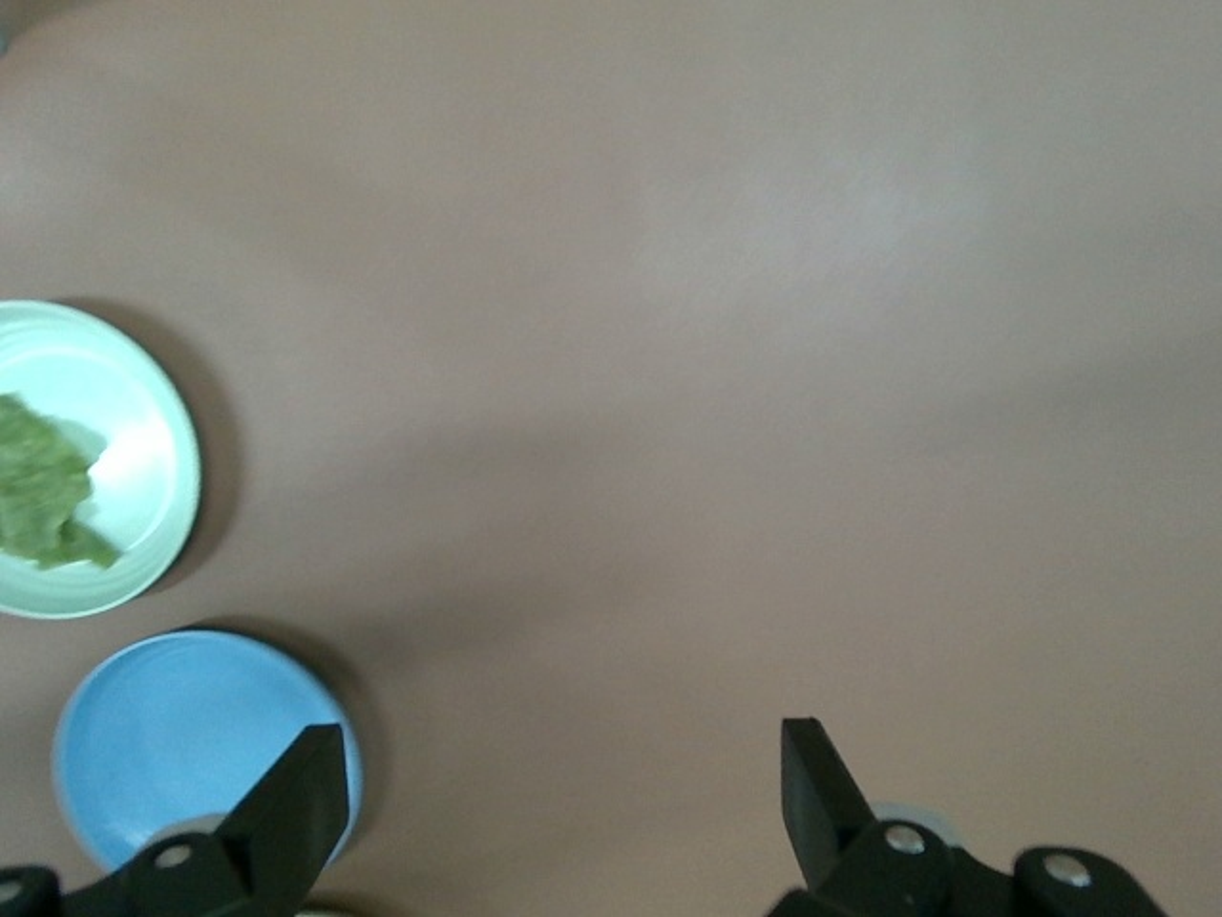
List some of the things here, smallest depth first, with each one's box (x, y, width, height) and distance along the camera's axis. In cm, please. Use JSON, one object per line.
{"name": "light green plate", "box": [0, 300, 200, 319], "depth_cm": 45.8}
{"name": "green lettuce leaf", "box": [0, 394, 120, 175], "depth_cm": 45.9}
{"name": "blue plate", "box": [53, 630, 310, 241], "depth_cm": 50.3}

